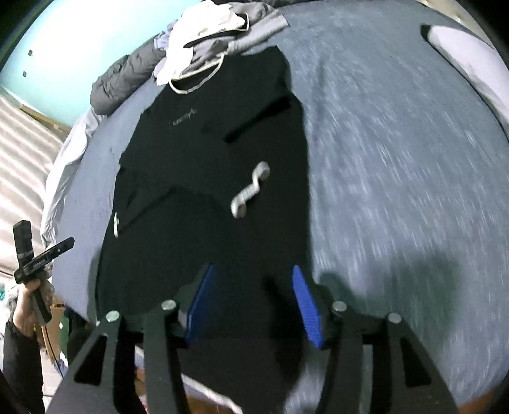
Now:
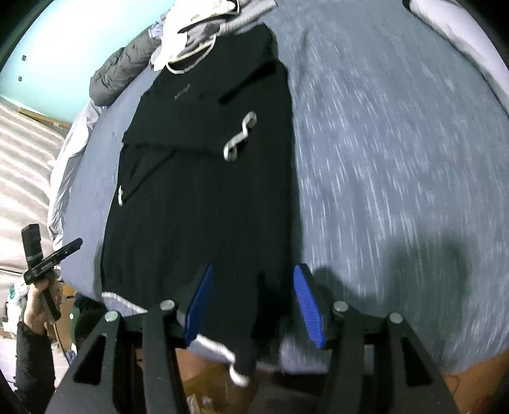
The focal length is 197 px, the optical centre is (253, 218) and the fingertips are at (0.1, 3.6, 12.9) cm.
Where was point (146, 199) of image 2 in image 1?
[144, 234]
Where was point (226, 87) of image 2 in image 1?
[233, 122]
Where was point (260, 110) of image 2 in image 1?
[272, 155]
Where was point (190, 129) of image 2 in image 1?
[192, 167]
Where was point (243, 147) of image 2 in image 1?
[253, 199]
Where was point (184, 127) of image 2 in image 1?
[186, 163]
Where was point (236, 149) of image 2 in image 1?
[246, 205]
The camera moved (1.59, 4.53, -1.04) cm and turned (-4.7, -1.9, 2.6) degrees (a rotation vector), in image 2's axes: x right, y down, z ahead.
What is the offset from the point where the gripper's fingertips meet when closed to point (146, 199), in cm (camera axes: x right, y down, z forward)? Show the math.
Same point in image 1: (144, 234)
Lens distortion: too large to triangulate
Estimated depth ~ 28.3 cm
Right of the camera ~ -17.4 cm
Down from the camera ~ -3.1 cm
Offset = (right, down, depth) - fingertips = (-17.4, -3.1, 28.3) - (0.1, 3.6, 12.9) = (-17.5, -6.7, 15.4) cm
Is that point where the fingertips would close? no
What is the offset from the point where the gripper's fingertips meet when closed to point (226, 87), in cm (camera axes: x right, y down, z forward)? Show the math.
Same point in image 1: (233, 122)
Lens distortion: too large to triangulate
Estimated depth ~ 24.6 cm
Right of the camera ~ -4.2 cm
Down from the camera ~ -19.9 cm
Offset = (right, down, depth) - fingertips = (-4.2, -19.9, 24.6) - (0.1, 3.6, 12.9) = (-4.3, -23.5, 11.7) cm
Is that point where the fingertips would close? no
